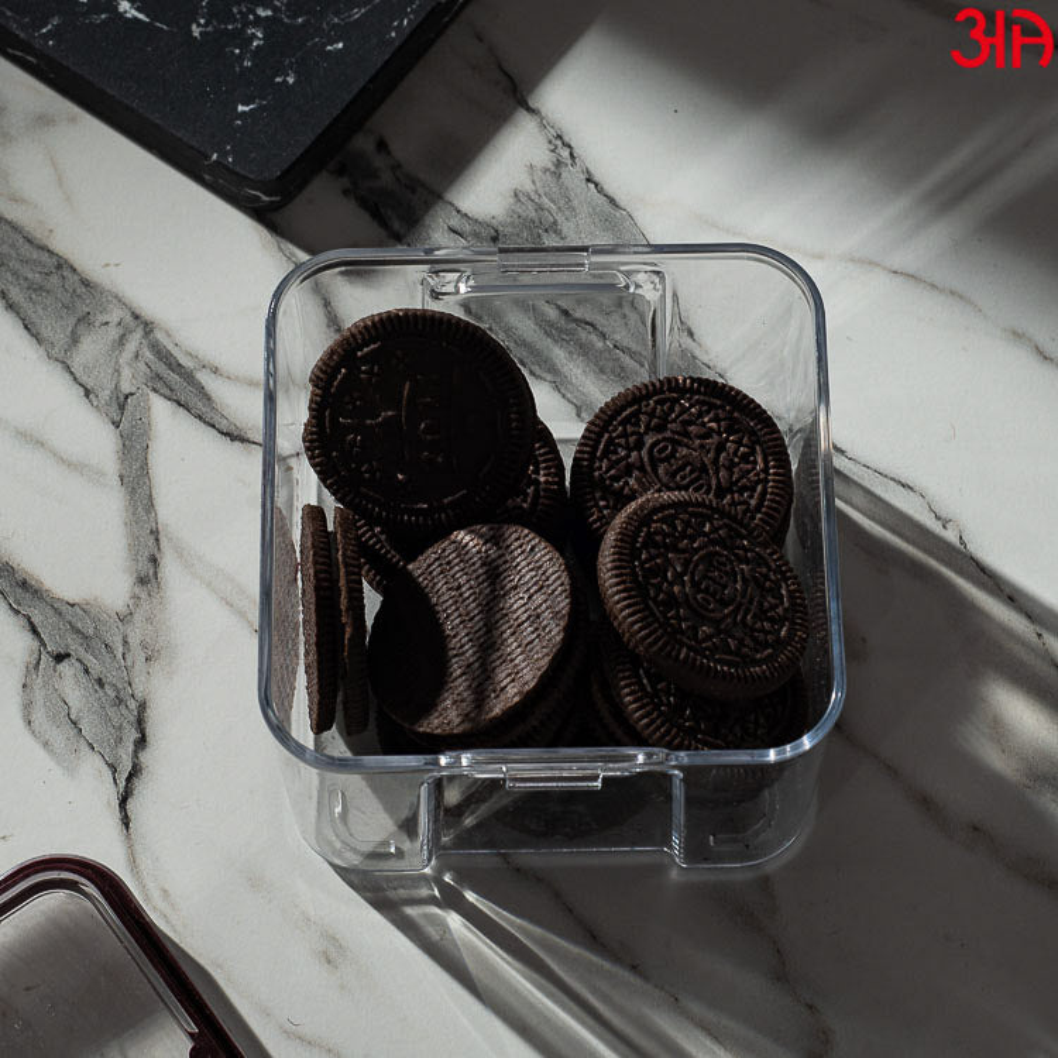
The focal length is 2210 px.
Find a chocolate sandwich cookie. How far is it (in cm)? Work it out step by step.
Pixel: (320, 619)
Edge pixels: (315, 504), (323, 732)
Apparent size = √((323 - 315)² + (732 - 504)²) = 228 px
True size ≈ 4.3 cm
Distance = focal length · true size / apparent size = 2210 · 4.3 / 228 = 41.7 cm
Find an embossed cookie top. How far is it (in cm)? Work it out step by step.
Pixel: (418, 419)
Edge pixels: (311, 394), (531, 447)
Apparent size = √((531 - 311)² + (447 - 394)²) = 226 px
True size ≈ 4.5 cm
Distance = focal length · true size / apparent size = 2210 · 4.5 / 226 = 44.0 cm
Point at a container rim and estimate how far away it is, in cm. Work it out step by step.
Pixel: (553, 755)
Edge pixels: (447, 247), (646, 768)
Apparent size = √((646 - 447)² + (768 - 247)²) = 558 px
True size ≈ 10.4 cm
Distance = focal length · true size / apparent size = 2210 · 10.4 / 558 = 41.2 cm
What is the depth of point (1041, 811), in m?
0.455
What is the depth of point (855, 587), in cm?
47.6
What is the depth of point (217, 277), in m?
0.513
